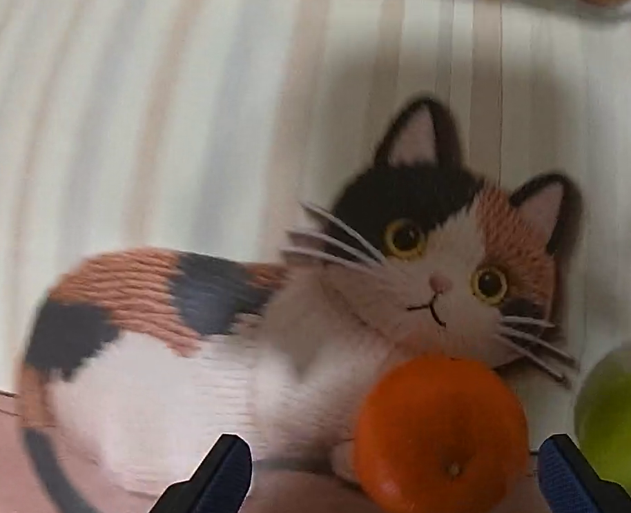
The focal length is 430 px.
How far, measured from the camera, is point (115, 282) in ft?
0.57

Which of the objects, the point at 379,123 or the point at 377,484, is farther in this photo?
the point at 379,123

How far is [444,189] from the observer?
0.543 feet

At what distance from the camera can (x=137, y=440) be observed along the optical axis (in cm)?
16.8

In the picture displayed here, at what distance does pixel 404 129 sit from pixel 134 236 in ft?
0.40

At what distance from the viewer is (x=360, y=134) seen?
0.17m

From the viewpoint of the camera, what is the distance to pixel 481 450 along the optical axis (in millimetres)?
112

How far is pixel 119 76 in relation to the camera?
18.4cm

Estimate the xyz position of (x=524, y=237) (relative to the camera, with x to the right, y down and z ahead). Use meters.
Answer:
(0.086, -0.010, 0.161)

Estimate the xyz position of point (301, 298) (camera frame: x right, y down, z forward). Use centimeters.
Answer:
(-0.6, 1.6, 16.6)

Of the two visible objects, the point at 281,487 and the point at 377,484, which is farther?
the point at 281,487

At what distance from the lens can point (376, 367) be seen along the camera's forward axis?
0.530ft

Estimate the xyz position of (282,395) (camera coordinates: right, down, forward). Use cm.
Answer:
(-1.4, 5.5, 16.4)

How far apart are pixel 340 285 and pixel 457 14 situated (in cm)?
14.0

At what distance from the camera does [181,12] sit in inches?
7.26

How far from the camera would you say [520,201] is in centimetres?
16.2

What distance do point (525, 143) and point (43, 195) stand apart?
230 mm

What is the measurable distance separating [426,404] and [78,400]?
160 millimetres

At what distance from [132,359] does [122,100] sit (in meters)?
0.12

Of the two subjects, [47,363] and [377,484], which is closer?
[377,484]

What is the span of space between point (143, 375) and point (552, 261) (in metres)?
0.18
